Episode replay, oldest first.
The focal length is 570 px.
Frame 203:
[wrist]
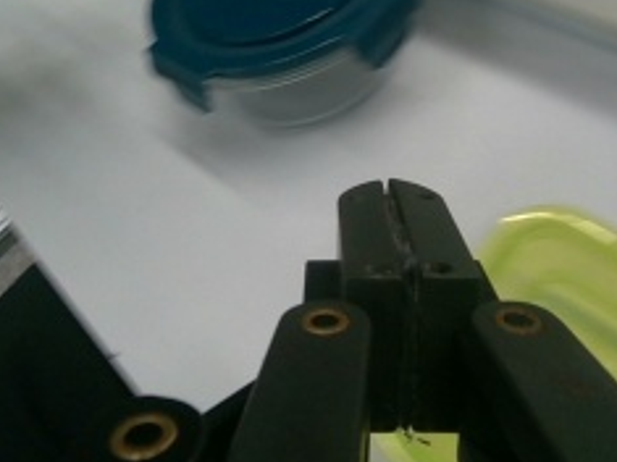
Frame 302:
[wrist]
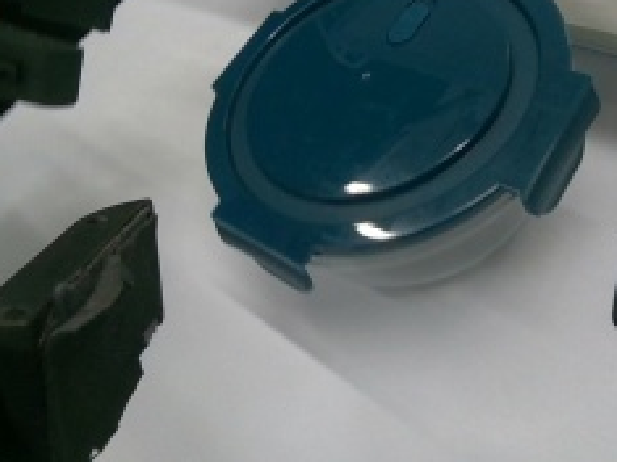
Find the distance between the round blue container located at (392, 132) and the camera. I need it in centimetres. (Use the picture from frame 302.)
19.9 centimeters.
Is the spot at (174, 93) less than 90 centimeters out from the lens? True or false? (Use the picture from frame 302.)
True.
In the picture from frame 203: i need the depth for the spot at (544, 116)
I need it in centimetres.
28.7 centimeters.
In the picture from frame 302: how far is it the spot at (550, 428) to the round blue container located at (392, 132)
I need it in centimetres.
11.7 centimeters.
